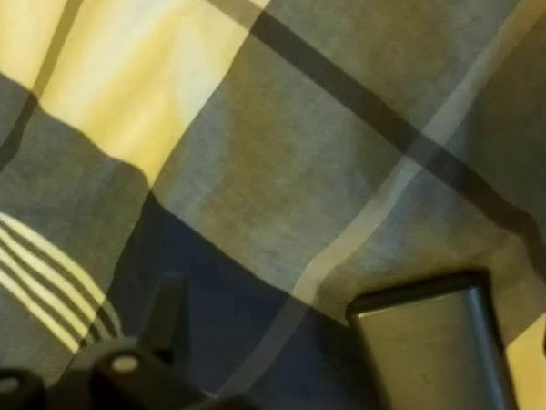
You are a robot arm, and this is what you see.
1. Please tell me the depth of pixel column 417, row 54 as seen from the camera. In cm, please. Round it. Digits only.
24
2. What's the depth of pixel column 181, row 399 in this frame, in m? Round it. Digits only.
0.10
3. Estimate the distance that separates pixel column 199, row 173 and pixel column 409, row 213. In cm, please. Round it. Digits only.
8
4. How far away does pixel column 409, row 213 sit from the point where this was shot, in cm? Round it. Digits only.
25
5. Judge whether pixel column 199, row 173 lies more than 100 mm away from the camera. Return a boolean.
true
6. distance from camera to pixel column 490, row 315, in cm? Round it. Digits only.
25
